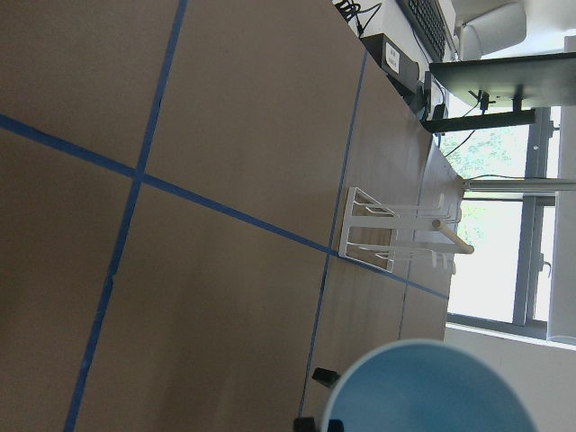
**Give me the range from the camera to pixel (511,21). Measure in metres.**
roughly 2.216 metres

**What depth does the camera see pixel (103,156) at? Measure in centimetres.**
roughly 39.0 centimetres

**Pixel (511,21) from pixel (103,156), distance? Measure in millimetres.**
roughly 2483 millimetres

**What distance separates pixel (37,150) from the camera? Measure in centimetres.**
roughly 34.3 centimetres

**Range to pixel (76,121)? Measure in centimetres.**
roughly 36.8 centimetres

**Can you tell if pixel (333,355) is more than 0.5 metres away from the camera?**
yes

